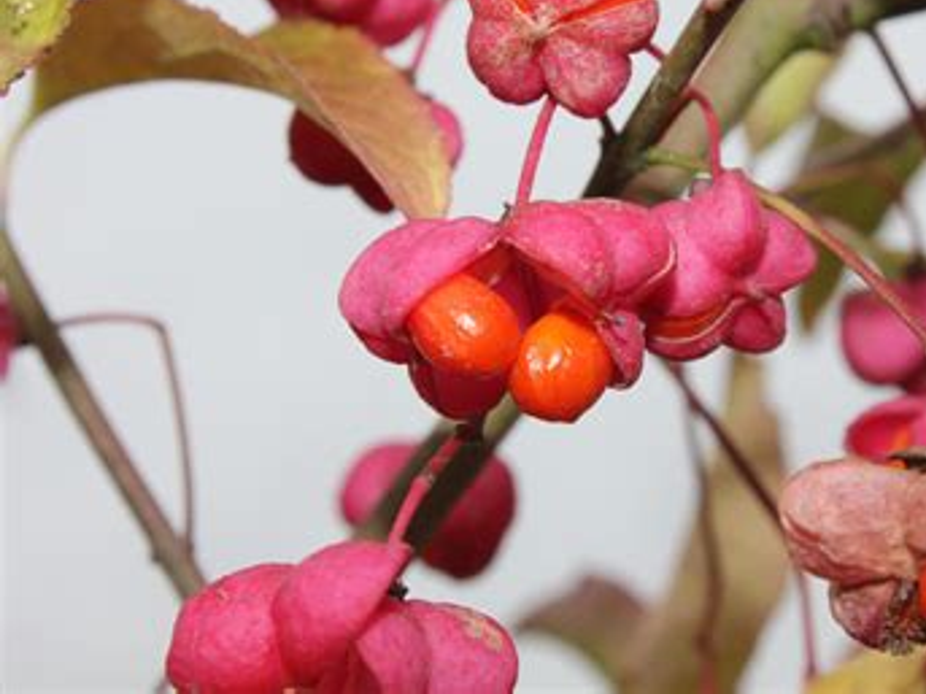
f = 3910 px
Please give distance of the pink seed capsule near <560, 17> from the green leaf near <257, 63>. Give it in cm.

3.5cm

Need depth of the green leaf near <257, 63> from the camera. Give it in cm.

27.5cm

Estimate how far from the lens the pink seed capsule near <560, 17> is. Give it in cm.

24.8cm

